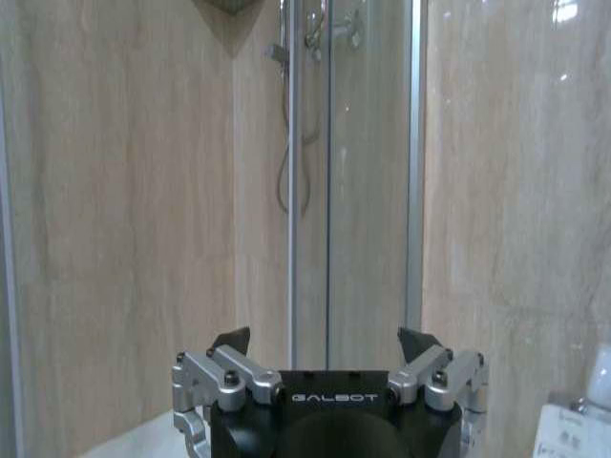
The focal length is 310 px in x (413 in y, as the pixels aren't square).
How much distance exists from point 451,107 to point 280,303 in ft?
2.638

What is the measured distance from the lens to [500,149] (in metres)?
0.739

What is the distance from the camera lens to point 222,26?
4.443 ft

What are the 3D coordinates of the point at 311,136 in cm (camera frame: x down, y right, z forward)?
(-25.5, 0.2, 112.1)

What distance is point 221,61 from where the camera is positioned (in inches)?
53.45

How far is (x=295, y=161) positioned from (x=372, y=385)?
1.490 ft

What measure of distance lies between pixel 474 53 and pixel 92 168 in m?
1.167

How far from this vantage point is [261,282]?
1334mm

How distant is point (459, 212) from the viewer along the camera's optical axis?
0.802 meters

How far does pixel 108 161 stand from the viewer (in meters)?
1.057

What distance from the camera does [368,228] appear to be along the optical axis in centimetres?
97.7

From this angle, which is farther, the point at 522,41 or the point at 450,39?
the point at 450,39

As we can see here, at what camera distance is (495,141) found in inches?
29.35

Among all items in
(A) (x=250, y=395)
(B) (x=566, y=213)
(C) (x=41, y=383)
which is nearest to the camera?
(A) (x=250, y=395)

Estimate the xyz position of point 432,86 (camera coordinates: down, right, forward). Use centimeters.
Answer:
(-28.9, 32.3, 83.1)

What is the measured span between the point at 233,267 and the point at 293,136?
0.966 m

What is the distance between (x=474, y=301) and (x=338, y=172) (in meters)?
0.488

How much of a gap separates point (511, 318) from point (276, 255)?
2.667 feet

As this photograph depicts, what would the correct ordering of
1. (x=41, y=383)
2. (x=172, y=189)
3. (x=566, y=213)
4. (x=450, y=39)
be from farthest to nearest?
(x=172, y=189) → (x=41, y=383) → (x=450, y=39) → (x=566, y=213)

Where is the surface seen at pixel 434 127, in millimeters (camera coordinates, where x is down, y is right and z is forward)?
(-208, 329, 832)

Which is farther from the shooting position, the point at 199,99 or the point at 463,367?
the point at 199,99

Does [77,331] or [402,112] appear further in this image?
[77,331]

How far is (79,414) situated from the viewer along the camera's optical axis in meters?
1.017
